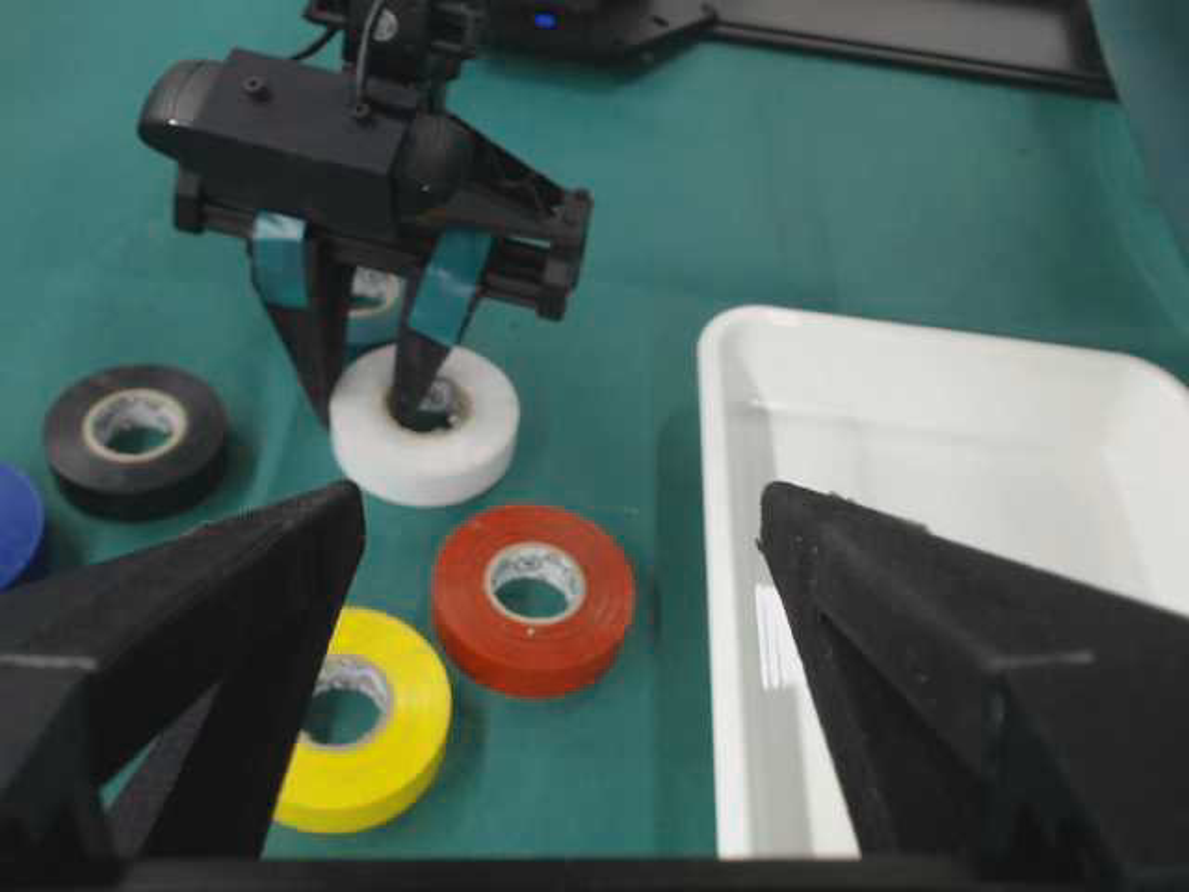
Tell me if the red roll near (x=517, y=655) would slide into a 10 cm opening without touching the sides.
[a] Yes [b] No
=> a
So how far away from us is the black roll near (x=114, y=482) in this picture?
[a] 61.2 cm [b] 43.0 cm [c] 21.2 cm [d] 30.2 cm
=> b
Jaw opening for the black roll near (x=114, y=482)?
[a] 6.3 cm [b] 4.4 cm [c] 3.1 cm
=> a
